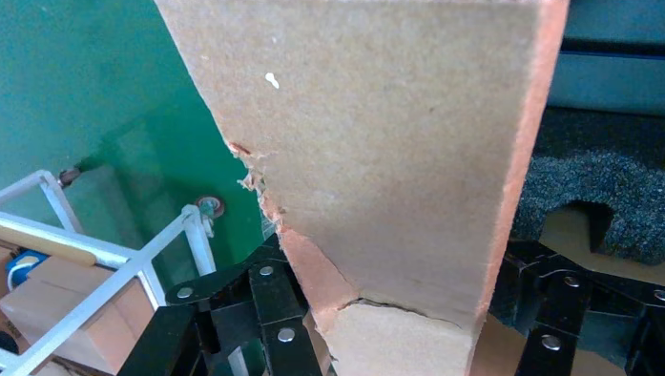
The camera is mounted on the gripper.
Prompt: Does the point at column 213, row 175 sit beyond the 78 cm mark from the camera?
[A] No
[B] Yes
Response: B

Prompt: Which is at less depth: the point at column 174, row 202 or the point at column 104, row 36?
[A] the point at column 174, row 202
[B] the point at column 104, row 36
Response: B

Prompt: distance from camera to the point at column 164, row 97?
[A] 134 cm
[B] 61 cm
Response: A

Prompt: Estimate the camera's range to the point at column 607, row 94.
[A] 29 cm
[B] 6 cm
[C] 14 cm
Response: A

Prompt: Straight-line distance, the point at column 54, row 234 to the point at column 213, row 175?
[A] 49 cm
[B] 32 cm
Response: A

